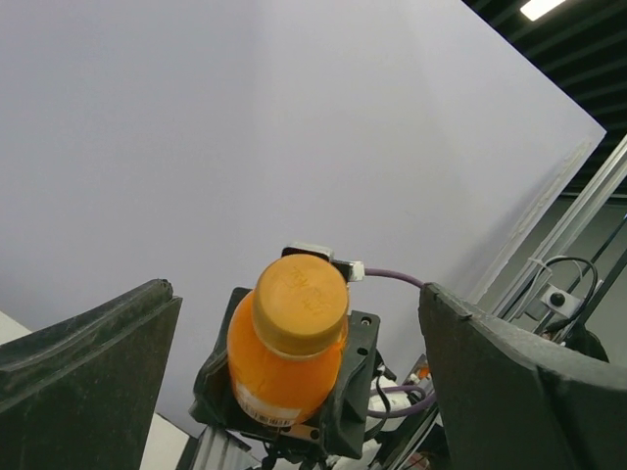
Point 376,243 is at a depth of thirty-one inches.
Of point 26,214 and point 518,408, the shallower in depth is point 518,408.
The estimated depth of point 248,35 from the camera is twenty-nine inches.
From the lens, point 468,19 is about thirty inches away.
